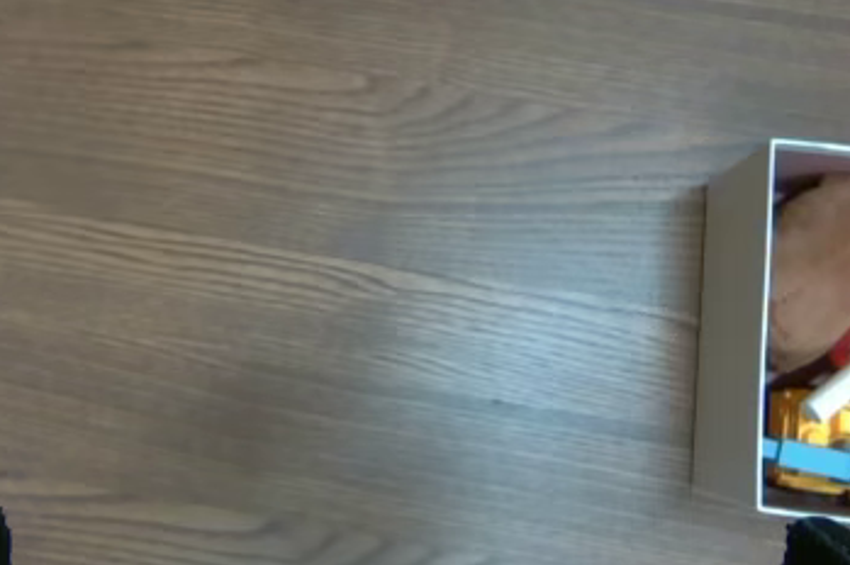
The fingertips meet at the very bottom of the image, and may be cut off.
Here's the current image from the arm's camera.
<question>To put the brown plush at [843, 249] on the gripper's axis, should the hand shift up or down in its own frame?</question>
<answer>down</answer>
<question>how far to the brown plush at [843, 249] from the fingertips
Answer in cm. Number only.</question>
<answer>40.4</answer>
